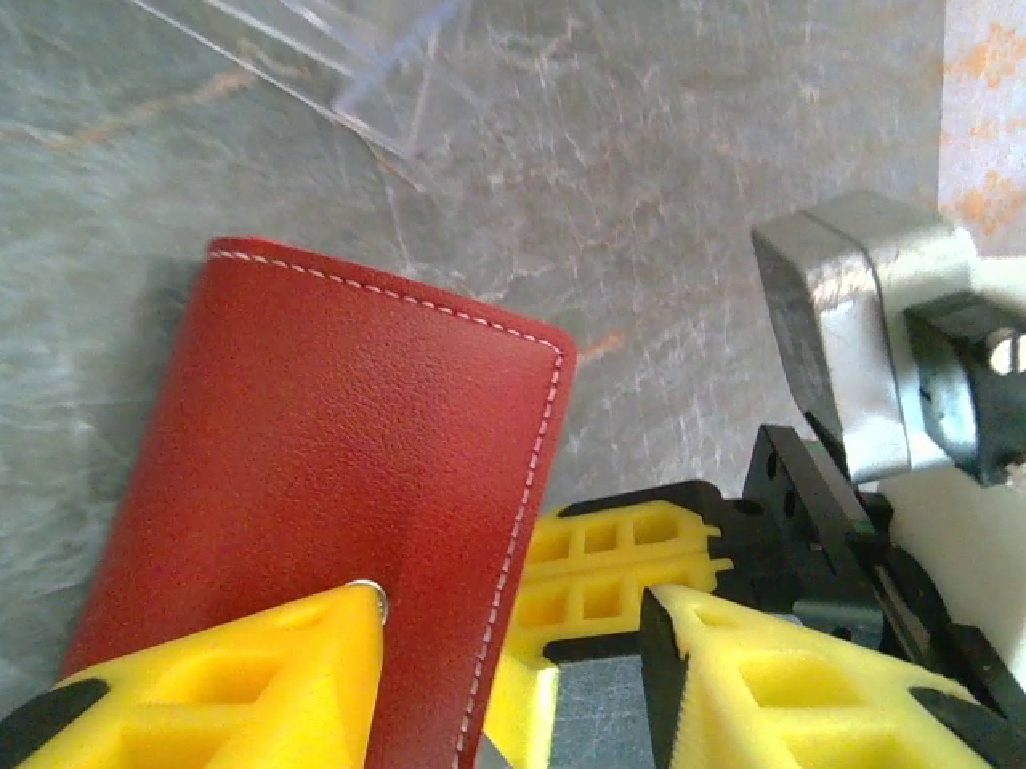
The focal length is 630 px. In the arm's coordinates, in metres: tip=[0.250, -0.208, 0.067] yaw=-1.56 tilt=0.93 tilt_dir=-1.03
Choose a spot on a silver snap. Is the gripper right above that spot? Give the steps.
Silver snap: pixel (383, 603)
Spot straight below the gripper: (469, 604)
Error right in the image ≈ -0.011 m
Error up in the image ≈ 0.002 m
Image right, in the arm's axes = (cos(yaw), sin(yaw)) = (cos(-1.56), sin(-1.56)) = (0.011, -1.000)
Image up, in the arm's axes = (-sin(yaw), cos(yaw)) = (1.000, 0.011)
Move = error right · image right + error up · image up = -0.011 · (0.011, -1.000) + 0.002 · (1.000, 0.011) = (0.002, 0.011) m
Target = tip + move = (0.250, -0.208) + (0.002, 0.011) = (0.252, -0.197) m
Length of the move = √(0.002² + 0.011²) = 0.011 m
Lined up (within 0.02 m)? 0.011 < 0.02, so yes
